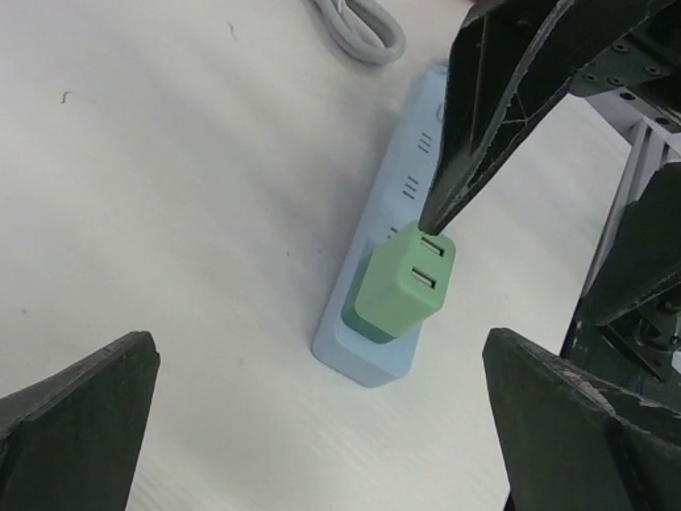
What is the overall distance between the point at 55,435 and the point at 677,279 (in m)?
0.213

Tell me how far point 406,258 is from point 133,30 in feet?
0.724

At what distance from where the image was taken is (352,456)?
260mm

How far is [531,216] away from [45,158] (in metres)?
0.345

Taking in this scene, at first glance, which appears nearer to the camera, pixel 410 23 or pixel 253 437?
pixel 253 437

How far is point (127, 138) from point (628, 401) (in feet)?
0.861

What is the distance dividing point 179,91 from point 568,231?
324mm

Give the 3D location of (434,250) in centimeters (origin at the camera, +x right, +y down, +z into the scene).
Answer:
(4.0, -0.2, 24.9)

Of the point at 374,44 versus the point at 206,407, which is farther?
the point at 374,44

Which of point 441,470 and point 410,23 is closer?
point 441,470

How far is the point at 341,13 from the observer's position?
43.0 cm

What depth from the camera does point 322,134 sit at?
1.217 feet

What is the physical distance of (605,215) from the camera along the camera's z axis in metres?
0.523

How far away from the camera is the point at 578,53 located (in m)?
0.166

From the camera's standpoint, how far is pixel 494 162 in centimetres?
19.6

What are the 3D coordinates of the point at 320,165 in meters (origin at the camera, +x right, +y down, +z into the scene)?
(-0.013, -0.056, 0.354)

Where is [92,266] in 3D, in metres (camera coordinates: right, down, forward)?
(-0.107, 0.005, 0.243)

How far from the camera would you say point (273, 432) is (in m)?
0.247

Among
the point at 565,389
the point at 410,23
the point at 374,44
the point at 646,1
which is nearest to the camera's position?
the point at 565,389

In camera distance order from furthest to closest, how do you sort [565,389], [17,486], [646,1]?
1. [646,1]
2. [565,389]
3. [17,486]

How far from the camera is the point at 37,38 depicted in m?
0.292

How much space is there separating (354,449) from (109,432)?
0.552ft

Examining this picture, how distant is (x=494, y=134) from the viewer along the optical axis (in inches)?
7.45
